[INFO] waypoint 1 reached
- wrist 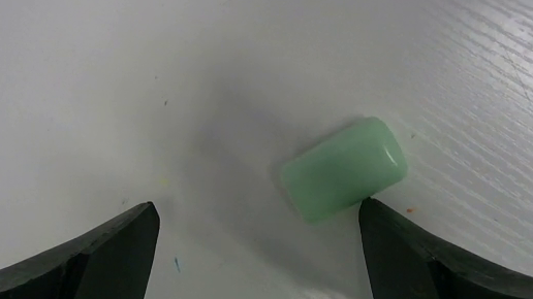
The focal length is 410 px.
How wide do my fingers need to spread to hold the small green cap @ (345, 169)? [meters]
It's about 0.026 m across.
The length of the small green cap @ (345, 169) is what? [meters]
It comes to about 0.044 m.
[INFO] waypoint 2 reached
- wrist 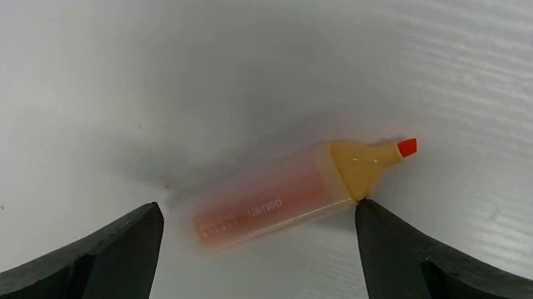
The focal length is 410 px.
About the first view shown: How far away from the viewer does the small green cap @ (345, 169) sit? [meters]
Close to 0.145 m.
